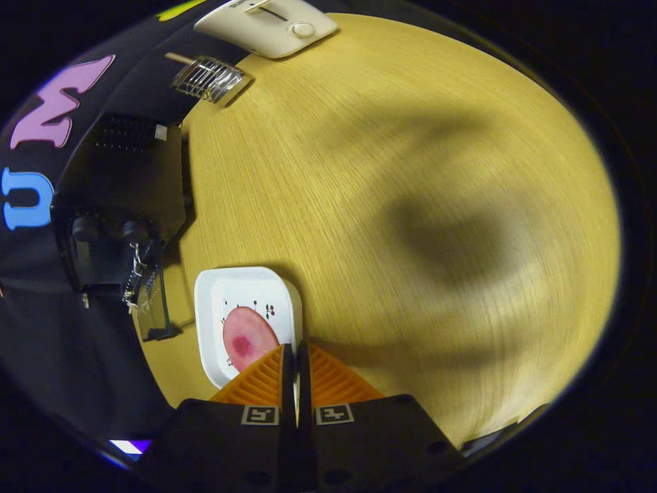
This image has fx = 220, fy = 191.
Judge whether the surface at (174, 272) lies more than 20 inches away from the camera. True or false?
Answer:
false
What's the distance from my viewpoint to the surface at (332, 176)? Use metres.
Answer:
The surface at (332, 176) is at a depth of 0.157 metres.
